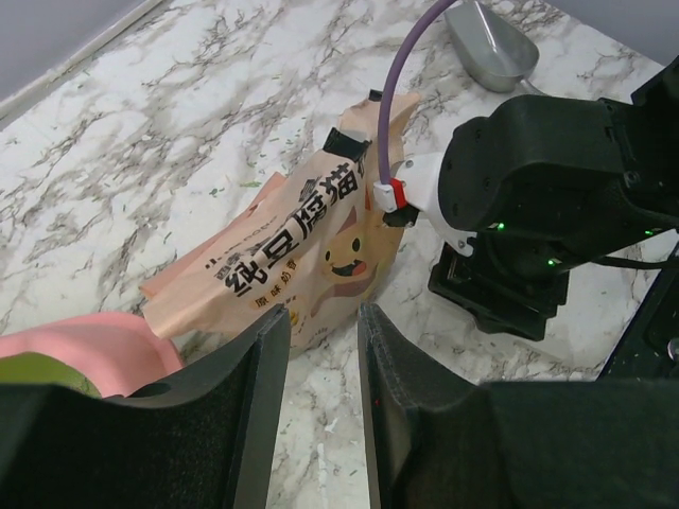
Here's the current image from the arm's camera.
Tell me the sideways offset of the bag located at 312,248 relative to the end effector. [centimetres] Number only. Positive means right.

-1.4

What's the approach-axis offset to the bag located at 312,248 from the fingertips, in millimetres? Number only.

120

